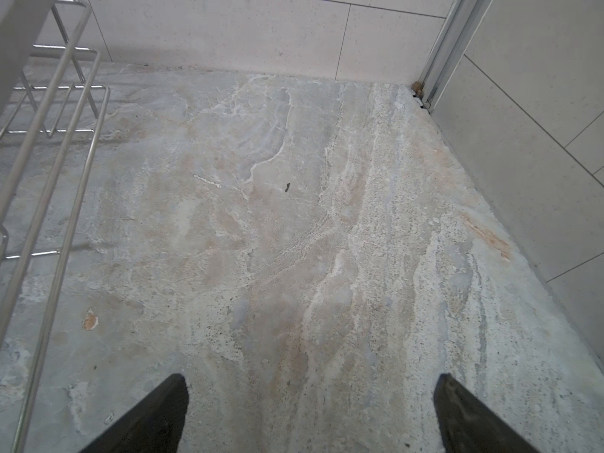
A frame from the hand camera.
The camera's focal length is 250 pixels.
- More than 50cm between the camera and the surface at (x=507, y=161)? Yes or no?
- No
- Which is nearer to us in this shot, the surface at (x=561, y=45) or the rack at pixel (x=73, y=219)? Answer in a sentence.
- The rack at pixel (x=73, y=219) is the nearer one.
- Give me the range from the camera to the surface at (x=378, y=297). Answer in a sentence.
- Its depth is about 18cm.
